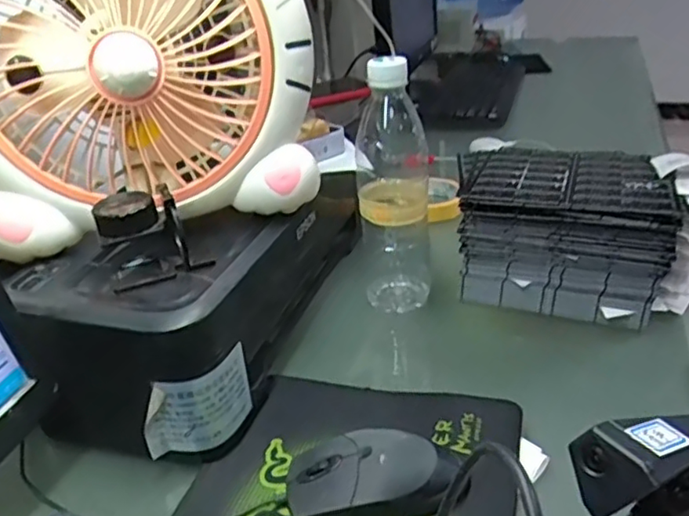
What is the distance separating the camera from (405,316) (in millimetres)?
597

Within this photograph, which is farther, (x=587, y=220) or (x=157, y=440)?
(x=587, y=220)

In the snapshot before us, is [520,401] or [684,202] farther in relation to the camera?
[520,401]

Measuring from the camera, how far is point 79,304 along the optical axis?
15.83 inches

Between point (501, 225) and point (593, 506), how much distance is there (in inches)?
13.26

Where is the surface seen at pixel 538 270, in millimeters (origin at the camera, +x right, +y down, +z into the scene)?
(175, 11, 554)

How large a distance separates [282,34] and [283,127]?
66mm

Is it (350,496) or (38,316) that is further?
(38,316)

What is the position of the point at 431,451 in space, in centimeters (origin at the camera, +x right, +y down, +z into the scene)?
(5.6, 12.3, 39.3)

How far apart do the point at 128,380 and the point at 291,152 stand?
201 mm

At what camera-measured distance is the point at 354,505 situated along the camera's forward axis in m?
0.365

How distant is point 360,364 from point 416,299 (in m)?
0.117

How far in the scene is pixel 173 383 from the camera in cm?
39.6

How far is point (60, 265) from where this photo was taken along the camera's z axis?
44.4cm

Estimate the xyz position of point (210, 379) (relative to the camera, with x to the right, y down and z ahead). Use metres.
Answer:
(-0.088, 0.080, 0.409)

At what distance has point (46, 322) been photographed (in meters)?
0.403

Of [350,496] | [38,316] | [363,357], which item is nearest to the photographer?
[350,496]

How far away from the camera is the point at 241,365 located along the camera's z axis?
0.441m

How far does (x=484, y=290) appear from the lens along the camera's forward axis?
23.12 inches

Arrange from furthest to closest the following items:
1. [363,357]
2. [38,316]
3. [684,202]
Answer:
[363,357], [684,202], [38,316]

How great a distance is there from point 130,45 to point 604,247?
1.307 ft

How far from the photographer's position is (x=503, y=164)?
23.80 inches

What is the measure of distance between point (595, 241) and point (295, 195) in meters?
0.256
